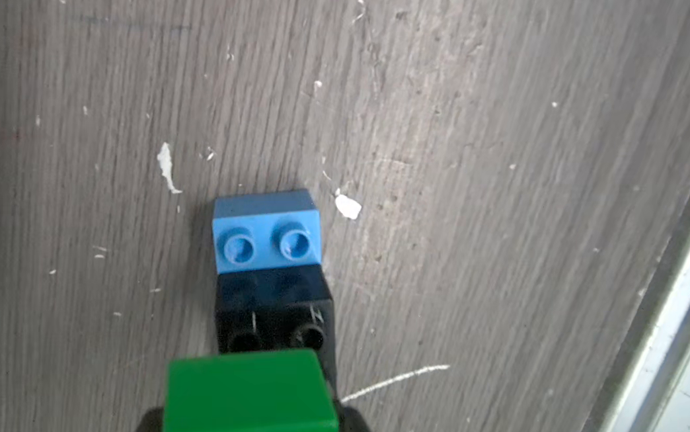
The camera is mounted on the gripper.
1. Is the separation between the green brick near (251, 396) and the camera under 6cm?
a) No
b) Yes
a)
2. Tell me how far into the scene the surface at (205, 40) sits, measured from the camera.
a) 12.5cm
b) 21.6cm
a)
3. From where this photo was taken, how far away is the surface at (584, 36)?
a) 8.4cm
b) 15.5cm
b)
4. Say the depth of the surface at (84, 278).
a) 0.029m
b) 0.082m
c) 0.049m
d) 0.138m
d)
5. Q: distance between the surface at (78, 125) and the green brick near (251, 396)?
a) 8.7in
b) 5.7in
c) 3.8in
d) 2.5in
c)
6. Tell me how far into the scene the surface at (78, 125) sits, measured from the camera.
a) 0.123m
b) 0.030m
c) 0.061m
a)
